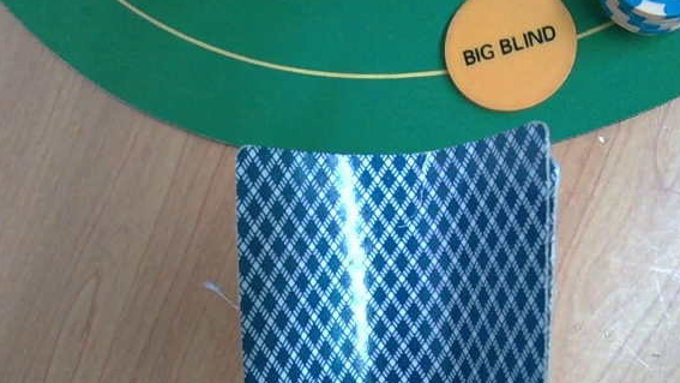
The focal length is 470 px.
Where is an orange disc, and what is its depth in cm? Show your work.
Pixel: (511, 37)
Edge pixels: (445, 46), (576, 46)
Span in pixels = 576 - 445 = 131 px
Real span: about 4.9 cm
Depth = focal length * real span / span in pixels = 470 * 4.9 / 131 = 17.6 cm
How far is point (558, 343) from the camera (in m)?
0.181
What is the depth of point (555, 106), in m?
0.178
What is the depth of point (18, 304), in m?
0.213
